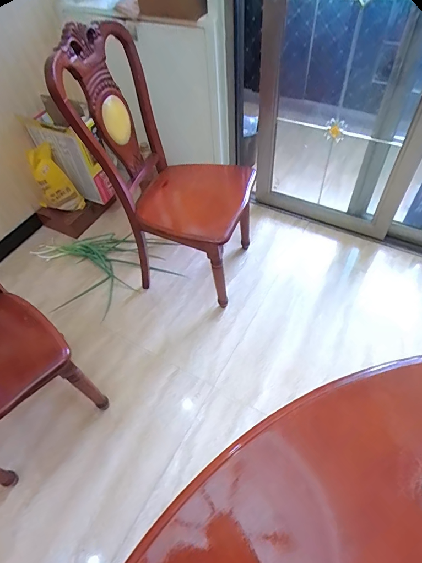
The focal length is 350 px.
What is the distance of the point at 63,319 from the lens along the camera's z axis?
1500 millimetres

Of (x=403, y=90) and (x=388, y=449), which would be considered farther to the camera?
(x=403, y=90)

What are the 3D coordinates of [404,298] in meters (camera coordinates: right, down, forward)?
(0.928, 0.081, 1.661)

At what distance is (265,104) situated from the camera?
1534mm

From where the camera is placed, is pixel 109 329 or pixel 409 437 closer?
pixel 409 437

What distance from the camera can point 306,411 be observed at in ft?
1.598

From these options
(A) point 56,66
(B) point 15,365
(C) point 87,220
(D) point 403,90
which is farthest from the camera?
(C) point 87,220

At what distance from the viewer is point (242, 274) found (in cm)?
166.6

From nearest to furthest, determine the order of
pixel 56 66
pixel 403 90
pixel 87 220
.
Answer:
pixel 56 66 → pixel 403 90 → pixel 87 220

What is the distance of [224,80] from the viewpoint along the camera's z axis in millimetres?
1528

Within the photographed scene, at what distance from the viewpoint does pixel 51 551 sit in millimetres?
1046

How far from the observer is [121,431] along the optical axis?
49.62 inches

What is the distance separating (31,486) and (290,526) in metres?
1.093

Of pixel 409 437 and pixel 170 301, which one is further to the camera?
pixel 170 301

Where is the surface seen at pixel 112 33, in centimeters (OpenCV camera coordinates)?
(-34.8, -87.3, 121.6)

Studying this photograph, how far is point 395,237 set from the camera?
1.698 meters

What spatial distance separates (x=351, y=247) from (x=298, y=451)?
1.523 metres

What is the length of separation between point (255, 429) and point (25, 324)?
2.861 feet

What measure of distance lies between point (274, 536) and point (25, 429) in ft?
3.912

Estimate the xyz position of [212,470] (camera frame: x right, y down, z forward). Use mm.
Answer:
(3, 255, 467)

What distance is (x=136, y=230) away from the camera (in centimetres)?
136.0

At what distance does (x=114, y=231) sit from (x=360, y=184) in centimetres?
122.1

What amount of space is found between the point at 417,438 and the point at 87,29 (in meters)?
1.331
